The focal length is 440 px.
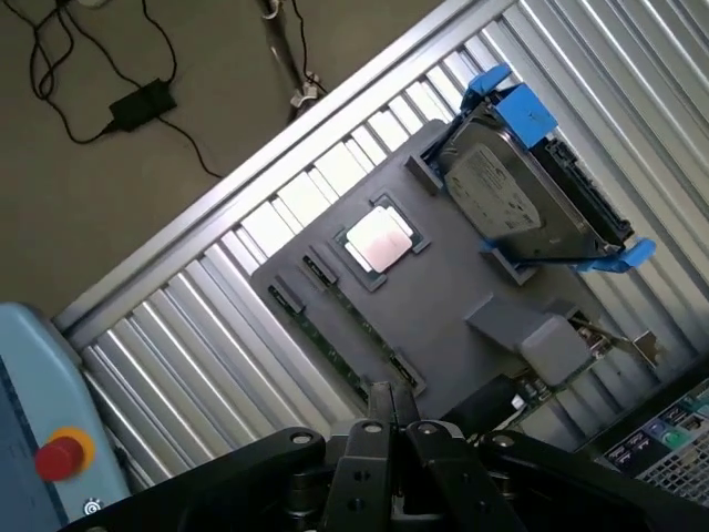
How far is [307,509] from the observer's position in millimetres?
99

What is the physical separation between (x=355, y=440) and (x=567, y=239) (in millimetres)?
183

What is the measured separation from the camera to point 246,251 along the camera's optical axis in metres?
0.371

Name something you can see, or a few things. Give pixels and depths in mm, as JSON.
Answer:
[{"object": "bare floor", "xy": [100, 211], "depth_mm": 1233}, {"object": "grey holder", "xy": [443, 320], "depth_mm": 361}, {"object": "red button", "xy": [62, 458], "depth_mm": 314}, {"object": "power adapter", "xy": [144, 102], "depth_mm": 1198}, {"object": "ram", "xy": [338, 354], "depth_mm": 362}]

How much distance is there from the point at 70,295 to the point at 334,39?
3.437ft

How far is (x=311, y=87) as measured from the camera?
0.813 m

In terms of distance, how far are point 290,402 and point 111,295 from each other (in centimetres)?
18.1

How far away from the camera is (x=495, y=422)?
290 mm

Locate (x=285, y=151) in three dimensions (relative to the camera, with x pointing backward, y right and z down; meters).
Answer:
(-0.368, -0.058, -0.101)

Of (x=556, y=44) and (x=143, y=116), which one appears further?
(x=143, y=116)

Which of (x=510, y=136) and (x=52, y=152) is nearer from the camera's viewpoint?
(x=510, y=136)

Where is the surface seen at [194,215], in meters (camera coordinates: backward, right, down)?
(-0.370, -0.135, -0.047)

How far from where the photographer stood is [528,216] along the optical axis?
0.251 m

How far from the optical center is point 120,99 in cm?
121.2

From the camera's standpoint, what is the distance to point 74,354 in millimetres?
348

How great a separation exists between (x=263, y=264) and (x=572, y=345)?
23.9cm

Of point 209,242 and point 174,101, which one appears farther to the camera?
point 174,101

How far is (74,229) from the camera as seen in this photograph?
1.238m
